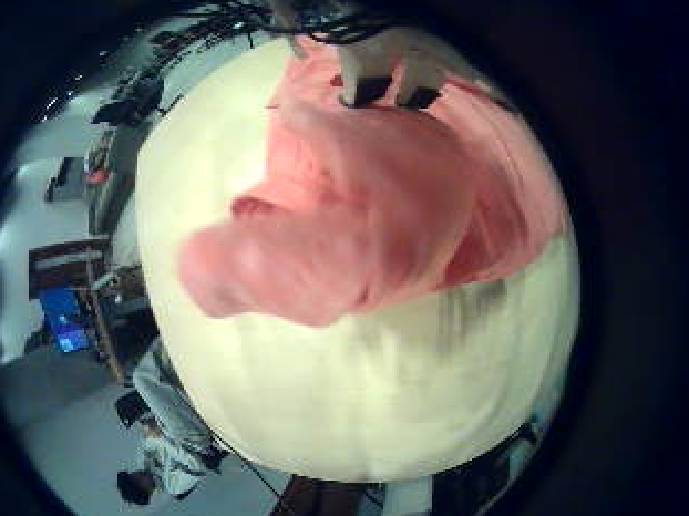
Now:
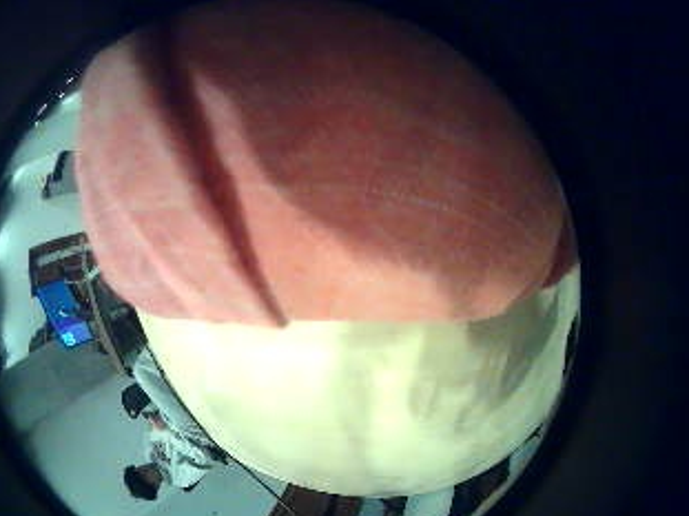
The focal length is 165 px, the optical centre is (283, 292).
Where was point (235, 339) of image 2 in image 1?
[241, 328]
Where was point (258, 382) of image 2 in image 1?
[252, 355]
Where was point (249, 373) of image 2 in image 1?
[247, 350]
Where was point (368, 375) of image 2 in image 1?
[308, 343]
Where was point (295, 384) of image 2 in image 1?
[273, 352]
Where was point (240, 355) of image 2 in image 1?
[243, 338]
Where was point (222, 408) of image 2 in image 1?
[225, 387]
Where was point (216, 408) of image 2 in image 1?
[219, 390]
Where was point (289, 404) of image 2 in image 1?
[270, 369]
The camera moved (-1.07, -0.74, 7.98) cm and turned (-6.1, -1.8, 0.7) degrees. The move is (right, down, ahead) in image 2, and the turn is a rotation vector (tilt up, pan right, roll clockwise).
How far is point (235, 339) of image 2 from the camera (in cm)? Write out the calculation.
Match in image 1: (241, 328)
Lens distortion: small
Without the rotation = (241, 328) rotated by (6.1, 1.8, -0.7) degrees = (247, 310)
Disparity in y = 310 - 339 = -29 px
Pixels from centre = 310 - 292 = 18 px
Depth = (focal length * move down - pixels from centre * move ahead) / disparity = (165 * (-0.74) - 18 * 7.98) / (-29) = (-122.1 - 143.64) / (-29) = -265.74 / (-29) = 9.2 cm
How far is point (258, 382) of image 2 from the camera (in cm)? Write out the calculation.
Match in image 1: (252, 355)
Lens distortion: too large to triangulate
Estimated depth: about 9.8 cm
